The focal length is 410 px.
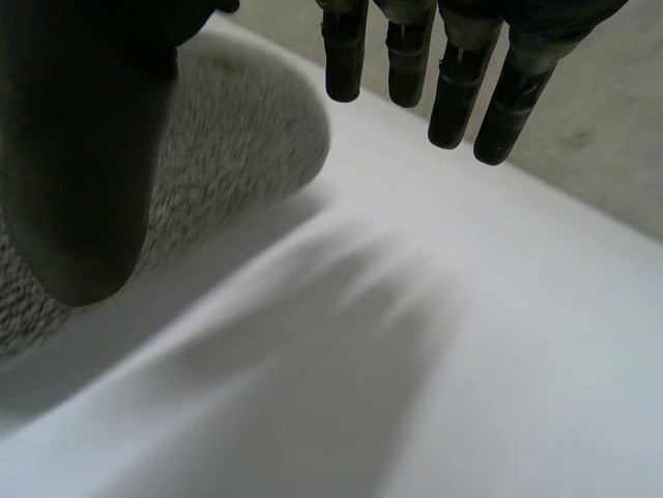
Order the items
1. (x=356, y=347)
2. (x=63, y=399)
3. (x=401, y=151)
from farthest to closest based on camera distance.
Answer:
(x=401, y=151), (x=356, y=347), (x=63, y=399)

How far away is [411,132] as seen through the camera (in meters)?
0.56

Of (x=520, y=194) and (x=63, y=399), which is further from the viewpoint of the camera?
(x=520, y=194)

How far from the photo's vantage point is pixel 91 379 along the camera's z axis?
21.5cm

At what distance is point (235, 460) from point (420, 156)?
401 millimetres

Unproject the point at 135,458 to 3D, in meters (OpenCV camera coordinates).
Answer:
(-0.093, 0.102, 0.194)

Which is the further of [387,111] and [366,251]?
[387,111]

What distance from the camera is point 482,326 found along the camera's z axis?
0.32m

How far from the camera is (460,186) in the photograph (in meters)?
0.48

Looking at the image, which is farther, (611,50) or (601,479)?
(611,50)

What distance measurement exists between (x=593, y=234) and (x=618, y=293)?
109 millimetres

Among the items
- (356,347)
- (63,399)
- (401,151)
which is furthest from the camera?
(401,151)

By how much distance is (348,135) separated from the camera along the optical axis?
18.87 inches

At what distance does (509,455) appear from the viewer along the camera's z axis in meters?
0.25

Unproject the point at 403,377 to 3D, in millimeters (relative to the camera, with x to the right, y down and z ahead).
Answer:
(49, 86, 267)

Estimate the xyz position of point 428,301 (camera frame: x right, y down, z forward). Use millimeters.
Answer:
(79, 44, 321)

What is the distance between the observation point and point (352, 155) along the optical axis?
44.7cm

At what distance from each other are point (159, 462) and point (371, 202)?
275mm

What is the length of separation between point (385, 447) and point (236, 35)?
0.72 m

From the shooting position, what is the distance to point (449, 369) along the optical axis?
28.0 centimetres

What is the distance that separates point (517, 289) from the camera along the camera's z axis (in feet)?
1.19

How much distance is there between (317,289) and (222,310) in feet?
0.23

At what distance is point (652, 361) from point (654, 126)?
0.33 metres
